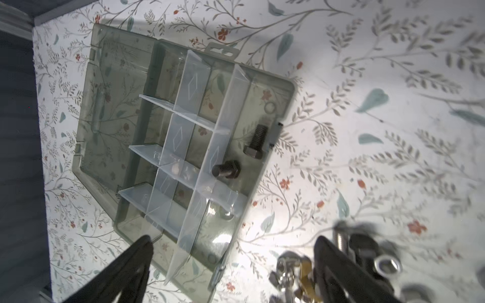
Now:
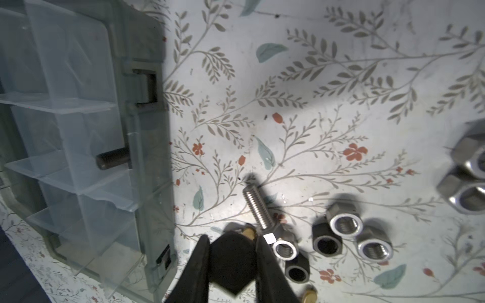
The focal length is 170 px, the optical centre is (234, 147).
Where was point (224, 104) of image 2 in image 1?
[320, 160]
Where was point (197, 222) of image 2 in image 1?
[258, 241]
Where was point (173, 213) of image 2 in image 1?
[239, 228]
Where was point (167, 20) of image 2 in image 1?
[297, 94]
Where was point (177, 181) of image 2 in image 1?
[254, 202]
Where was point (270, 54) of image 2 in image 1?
[368, 141]
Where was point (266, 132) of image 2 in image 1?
[348, 191]
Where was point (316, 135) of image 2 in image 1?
[388, 205]
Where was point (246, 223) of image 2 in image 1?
[304, 256]
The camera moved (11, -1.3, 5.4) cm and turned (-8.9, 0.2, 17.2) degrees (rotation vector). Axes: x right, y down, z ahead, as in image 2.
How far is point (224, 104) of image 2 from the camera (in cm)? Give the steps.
Same point in image 1: (320, 160)
Lens distortion: small
Without the rotation = (320, 160) rotated by (8.9, -0.2, -17.2) degrees = (316, 108)
Parallax in x = 316 - 224 = 92 px
Pixels from centre = 316 - 234 = 82 px
Depth = (focal length * move right - pixels from centre * move ahead) / parallax = (170 * 11 - 82 * 5.4) / 92 = (1870 - 442.8) / 92 = 1427.2 / 92 = 15.5 cm
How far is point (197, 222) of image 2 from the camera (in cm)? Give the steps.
Same point in image 1: (258, 241)
Lens distortion: small, but non-square pixels can throw off triangulation
Estimated depth: about 20.9 cm
